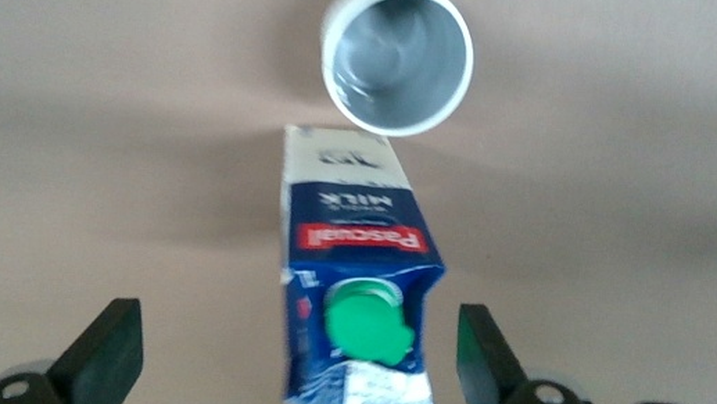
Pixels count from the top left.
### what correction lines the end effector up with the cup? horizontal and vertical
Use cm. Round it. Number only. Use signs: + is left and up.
[-5, +11]

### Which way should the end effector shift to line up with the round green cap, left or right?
right

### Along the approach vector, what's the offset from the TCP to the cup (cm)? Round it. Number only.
24

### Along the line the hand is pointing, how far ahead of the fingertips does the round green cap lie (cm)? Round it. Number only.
6

